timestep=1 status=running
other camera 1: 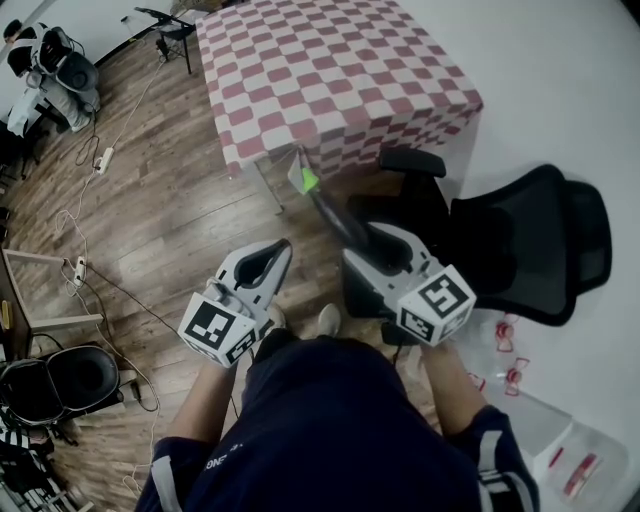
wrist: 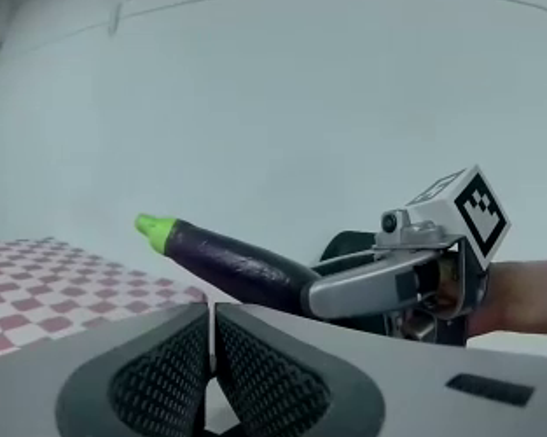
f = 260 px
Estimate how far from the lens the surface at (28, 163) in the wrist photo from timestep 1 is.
1.133 m.
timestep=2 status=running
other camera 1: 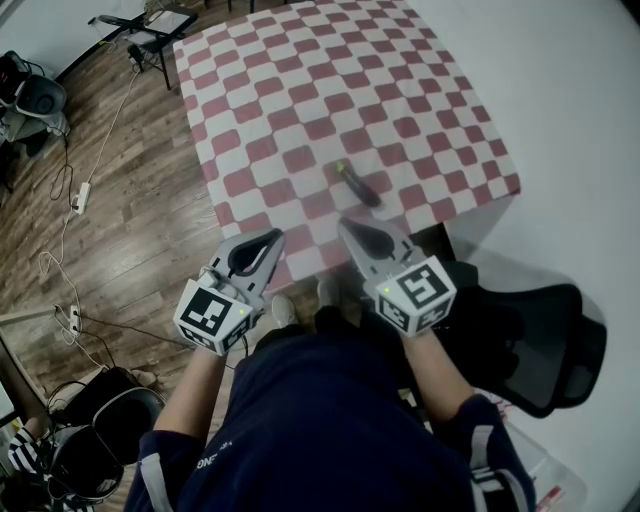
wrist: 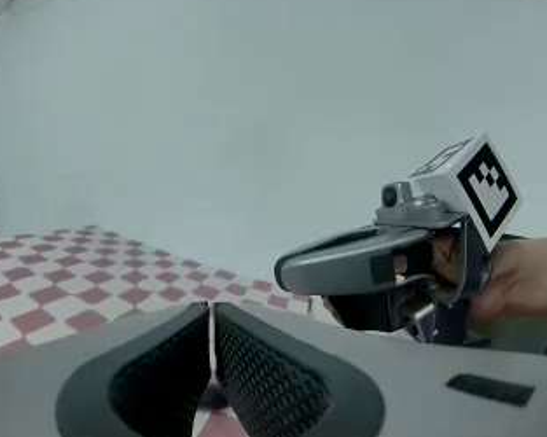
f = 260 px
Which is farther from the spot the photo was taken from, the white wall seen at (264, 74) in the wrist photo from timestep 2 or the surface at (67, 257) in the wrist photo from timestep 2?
The white wall seen at (264, 74) in the wrist photo from timestep 2.
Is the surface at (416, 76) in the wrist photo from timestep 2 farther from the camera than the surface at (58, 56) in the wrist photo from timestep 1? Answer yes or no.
No.
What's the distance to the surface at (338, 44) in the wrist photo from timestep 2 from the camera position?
0.834 m.
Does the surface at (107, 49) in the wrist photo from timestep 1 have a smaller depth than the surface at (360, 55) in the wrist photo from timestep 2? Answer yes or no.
No.
